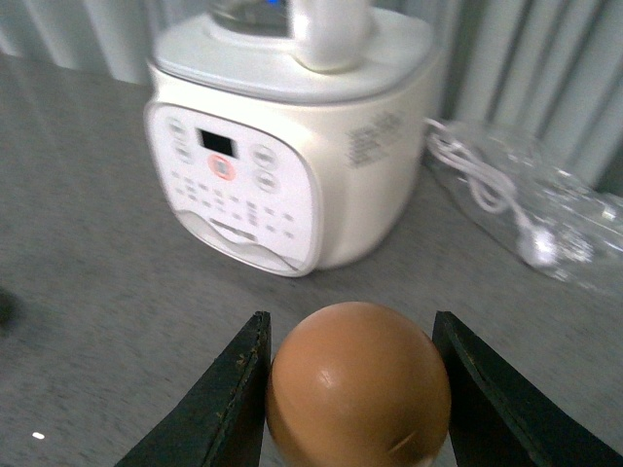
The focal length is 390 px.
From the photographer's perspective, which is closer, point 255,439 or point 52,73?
point 255,439

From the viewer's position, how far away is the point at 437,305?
323 mm

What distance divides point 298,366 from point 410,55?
243 millimetres

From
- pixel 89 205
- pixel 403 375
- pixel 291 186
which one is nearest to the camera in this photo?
pixel 403 375

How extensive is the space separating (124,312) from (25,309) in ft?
0.274

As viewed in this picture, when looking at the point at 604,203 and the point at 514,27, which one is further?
the point at 514,27

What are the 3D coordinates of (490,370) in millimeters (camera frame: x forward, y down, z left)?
(75, 26, -35)

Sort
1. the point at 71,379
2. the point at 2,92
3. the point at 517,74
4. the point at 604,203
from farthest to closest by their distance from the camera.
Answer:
the point at 2,92 → the point at 517,74 → the point at 604,203 → the point at 71,379

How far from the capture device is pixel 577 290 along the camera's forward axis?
13.14 inches

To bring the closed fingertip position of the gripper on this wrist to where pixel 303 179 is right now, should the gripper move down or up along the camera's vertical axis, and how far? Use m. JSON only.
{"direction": "up", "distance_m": 0.059}

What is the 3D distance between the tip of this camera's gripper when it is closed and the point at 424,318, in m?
0.232

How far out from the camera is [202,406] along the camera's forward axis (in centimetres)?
6.6

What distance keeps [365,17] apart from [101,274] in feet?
0.988

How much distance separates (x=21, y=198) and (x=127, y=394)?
0.967ft

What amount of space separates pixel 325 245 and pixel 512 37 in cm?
28.9

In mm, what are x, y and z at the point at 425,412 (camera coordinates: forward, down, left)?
(75, 34, -22)

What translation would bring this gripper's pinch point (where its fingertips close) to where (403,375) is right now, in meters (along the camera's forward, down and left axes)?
(-0.025, 0.004, -0.010)

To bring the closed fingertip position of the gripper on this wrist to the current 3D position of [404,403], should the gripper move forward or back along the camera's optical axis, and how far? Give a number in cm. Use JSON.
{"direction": "back", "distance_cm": 2.7}

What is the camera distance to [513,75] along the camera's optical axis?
39.6cm

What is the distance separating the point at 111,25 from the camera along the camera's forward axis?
597 millimetres

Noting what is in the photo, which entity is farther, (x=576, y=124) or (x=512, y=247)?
(x=576, y=124)

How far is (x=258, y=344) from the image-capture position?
0.265 feet

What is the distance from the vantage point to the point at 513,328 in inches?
12.07

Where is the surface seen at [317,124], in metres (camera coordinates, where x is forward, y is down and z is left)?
(0.226, -0.067, -0.003)

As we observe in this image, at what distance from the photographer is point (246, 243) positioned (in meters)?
0.308

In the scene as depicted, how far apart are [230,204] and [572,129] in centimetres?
36.7

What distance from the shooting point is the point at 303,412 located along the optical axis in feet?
0.251
